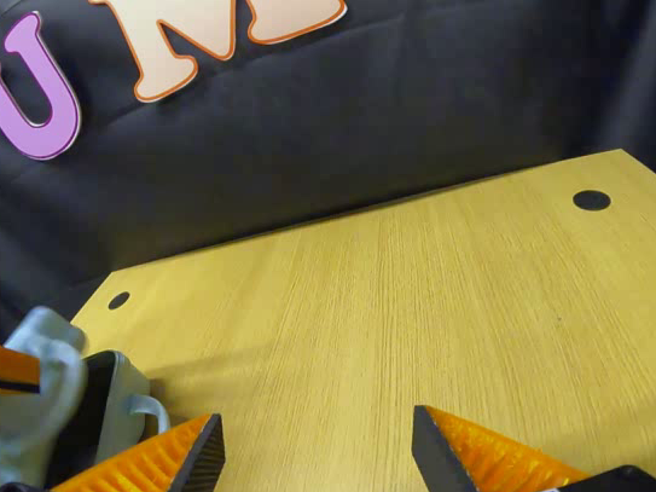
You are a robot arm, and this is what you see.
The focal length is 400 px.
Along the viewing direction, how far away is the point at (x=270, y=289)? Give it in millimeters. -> 572 mm
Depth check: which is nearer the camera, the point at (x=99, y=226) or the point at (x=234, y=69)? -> the point at (x=234, y=69)
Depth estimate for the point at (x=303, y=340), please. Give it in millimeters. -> 459 mm
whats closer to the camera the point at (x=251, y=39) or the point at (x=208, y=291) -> the point at (x=251, y=39)
